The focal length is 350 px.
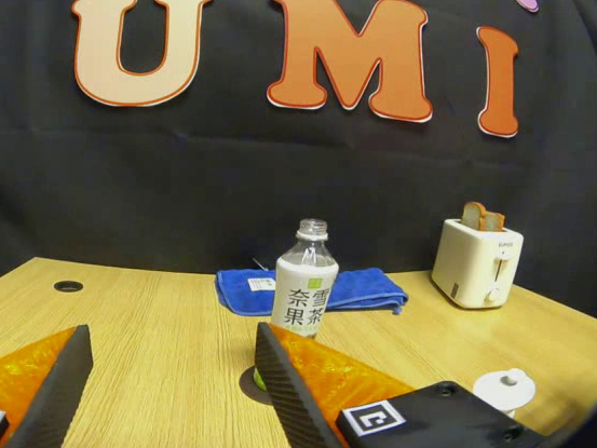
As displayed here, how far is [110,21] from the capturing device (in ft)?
1.778

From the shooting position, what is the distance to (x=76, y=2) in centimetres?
50.6

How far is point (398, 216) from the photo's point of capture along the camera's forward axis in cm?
81.8

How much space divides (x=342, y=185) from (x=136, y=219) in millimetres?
453

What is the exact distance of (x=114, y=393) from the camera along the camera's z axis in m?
0.300

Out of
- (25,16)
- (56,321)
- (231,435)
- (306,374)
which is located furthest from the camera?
(25,16)

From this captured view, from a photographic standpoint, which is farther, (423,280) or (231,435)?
(423,280)

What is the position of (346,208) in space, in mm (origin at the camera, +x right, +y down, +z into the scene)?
(108, -36, 775)

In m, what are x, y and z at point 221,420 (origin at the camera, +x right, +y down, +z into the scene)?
(-0.055, 0.233, 0.301)

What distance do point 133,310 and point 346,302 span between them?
37.4cm

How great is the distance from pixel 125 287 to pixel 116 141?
0.341 meters

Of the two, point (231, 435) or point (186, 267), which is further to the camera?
point (186, 267)

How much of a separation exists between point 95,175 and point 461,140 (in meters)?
0.897

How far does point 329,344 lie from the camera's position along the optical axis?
1.620ft

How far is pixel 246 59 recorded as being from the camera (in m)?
0.638

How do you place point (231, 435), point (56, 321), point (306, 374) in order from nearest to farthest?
point (306, 374) → point (231, 435) → point (56, 321)

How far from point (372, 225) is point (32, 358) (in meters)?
0.764

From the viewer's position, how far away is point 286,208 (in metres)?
0.741

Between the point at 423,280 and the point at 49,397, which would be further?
the point at 423,280

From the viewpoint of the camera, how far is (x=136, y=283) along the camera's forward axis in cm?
61.7

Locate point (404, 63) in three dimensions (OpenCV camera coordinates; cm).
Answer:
(28.7, -40.7, 72.4)

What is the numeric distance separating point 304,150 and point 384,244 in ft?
1.059

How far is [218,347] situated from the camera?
45.1cm
